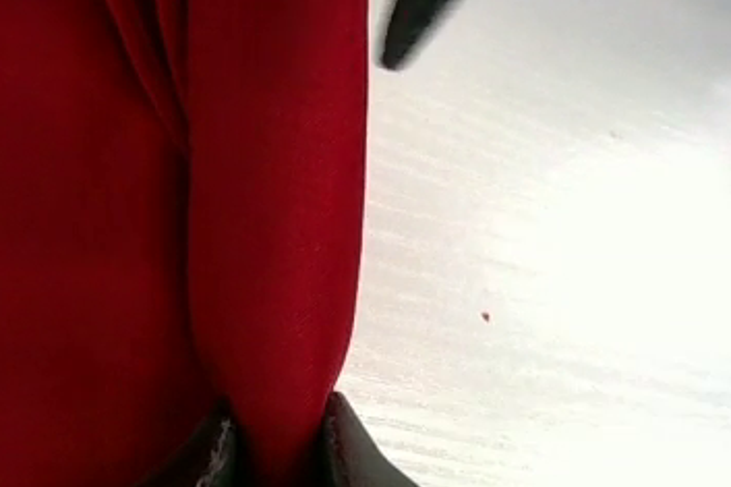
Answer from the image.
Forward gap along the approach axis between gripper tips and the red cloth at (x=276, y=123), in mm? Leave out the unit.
37
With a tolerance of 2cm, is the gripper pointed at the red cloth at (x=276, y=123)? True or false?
false
